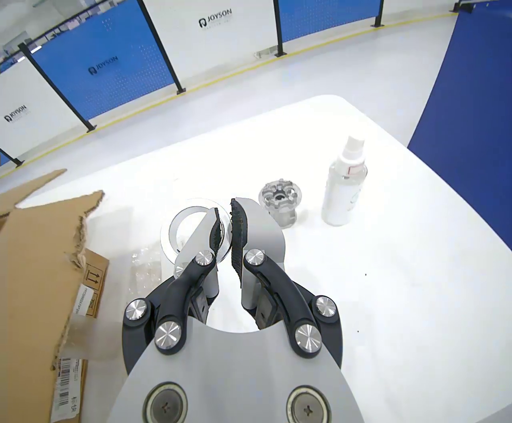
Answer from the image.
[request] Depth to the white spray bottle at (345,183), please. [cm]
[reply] ~20.8 cm
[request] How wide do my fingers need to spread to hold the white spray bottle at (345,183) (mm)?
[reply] ~39 mm
